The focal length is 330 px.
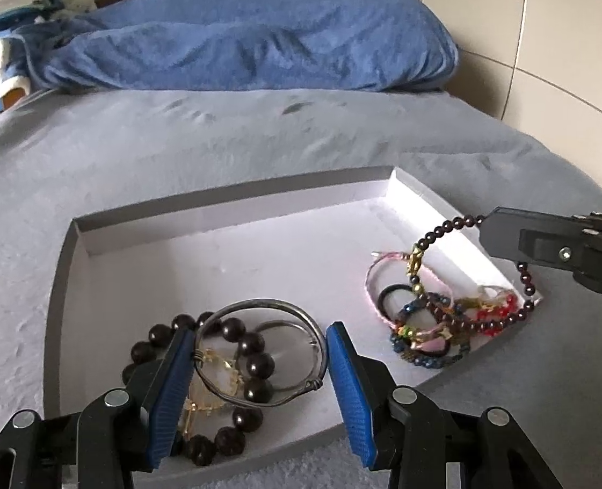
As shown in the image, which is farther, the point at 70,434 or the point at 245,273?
the point at 245,273

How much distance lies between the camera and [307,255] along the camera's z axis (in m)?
0.247

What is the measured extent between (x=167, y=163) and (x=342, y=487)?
36.3 cm

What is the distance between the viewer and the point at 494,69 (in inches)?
48.18

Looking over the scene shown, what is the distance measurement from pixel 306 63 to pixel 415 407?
35.80 inches

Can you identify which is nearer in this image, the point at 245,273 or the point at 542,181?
the point at 245,273

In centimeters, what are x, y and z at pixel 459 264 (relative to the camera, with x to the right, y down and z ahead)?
(13.4, 1.6, 25.6)

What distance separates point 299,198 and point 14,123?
594mm

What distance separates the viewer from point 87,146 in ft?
1.292

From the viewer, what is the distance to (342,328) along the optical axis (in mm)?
114

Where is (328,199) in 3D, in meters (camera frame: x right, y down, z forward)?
(0.025, -0.041, 0.295)

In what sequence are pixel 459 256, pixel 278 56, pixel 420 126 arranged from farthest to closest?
pixel 278 56
pixel 420 126
pixel 459 256

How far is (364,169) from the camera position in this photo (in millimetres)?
297

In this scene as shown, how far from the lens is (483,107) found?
1.372 meters

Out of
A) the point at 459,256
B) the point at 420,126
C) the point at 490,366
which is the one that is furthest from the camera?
the point at 420,126

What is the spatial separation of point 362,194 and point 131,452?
0.938ft

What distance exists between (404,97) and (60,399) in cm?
95.0

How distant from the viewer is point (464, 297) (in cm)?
22.8

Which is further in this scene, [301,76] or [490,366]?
[301,76]

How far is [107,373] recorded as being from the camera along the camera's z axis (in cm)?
15.0

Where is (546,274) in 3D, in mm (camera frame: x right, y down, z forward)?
(249, 27, 265)

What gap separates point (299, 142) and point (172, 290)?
30.3cm

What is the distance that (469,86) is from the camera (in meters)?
1.413
